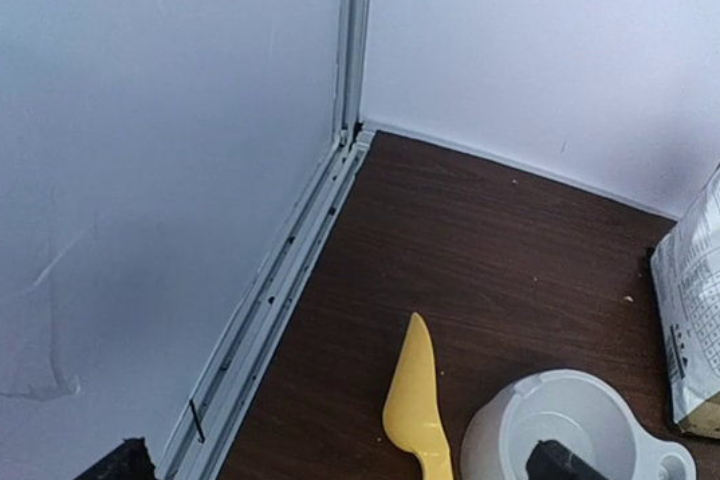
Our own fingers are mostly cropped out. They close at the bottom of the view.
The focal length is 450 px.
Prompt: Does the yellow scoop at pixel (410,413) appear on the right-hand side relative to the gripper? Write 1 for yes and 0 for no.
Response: 1

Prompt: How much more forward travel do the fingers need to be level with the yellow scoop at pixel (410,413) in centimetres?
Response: 17.1

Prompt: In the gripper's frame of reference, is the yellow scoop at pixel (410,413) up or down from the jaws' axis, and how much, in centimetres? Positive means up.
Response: -16.0

